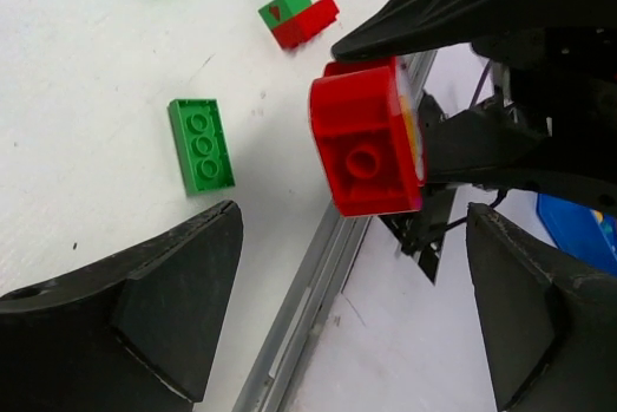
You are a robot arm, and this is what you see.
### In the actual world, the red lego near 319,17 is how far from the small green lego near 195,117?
0.154 metres

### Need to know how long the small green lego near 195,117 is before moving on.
0.064 metres

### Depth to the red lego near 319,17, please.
0.410 metres

